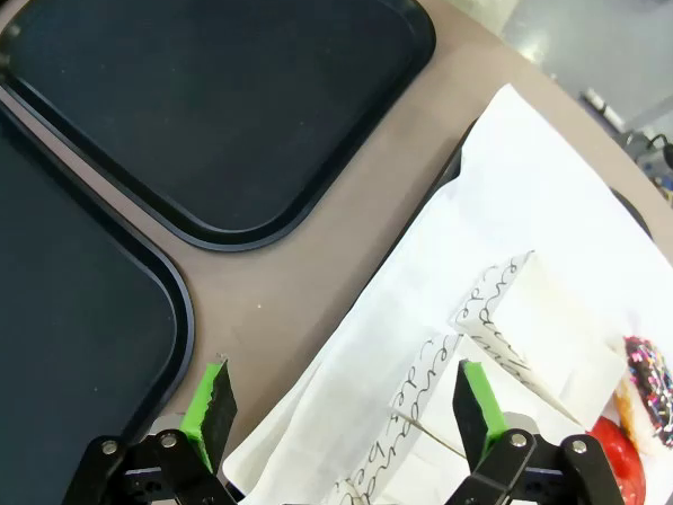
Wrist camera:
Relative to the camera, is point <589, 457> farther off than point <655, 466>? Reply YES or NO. NO
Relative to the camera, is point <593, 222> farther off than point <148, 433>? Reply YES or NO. YES
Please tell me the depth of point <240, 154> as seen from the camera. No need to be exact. Approximately 10 inches
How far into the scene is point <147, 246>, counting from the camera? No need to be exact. Approximately 9 inches
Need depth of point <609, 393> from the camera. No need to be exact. Approximately 8 inches
